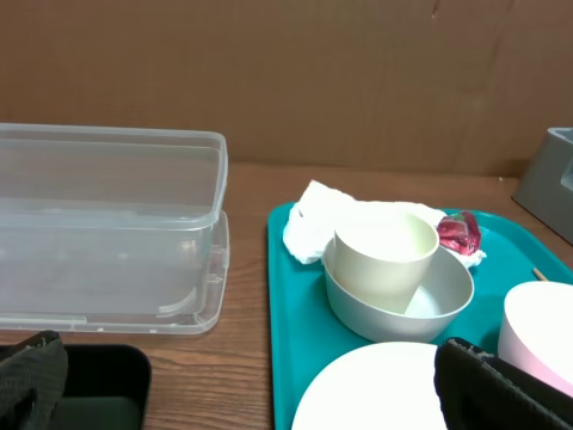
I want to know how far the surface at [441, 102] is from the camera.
~23 inches.
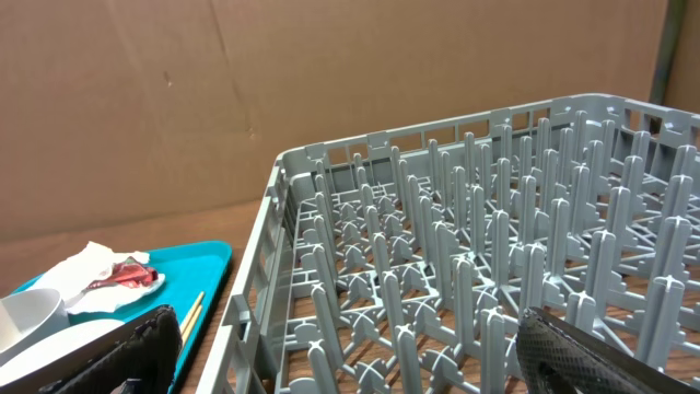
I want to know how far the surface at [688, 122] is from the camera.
~14 inches.
